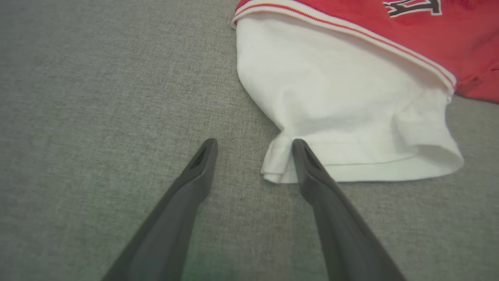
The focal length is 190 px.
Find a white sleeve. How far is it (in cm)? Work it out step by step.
Location: (347, 98)
Opposite edges: (252, 98), (447, 94)
Size in the image = √((447 - 252)² + (98 - 94)²) = 195 px
Physical size ≈ 12.2 cm
Distance from the camera = focal length · physical size / size in the image = 190 · 12.2 / 195 = 11.9 cm
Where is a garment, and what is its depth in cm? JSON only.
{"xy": [441, 32], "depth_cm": 13.5}
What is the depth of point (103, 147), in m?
0.097
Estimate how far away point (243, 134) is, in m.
0.106
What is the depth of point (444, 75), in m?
0.113
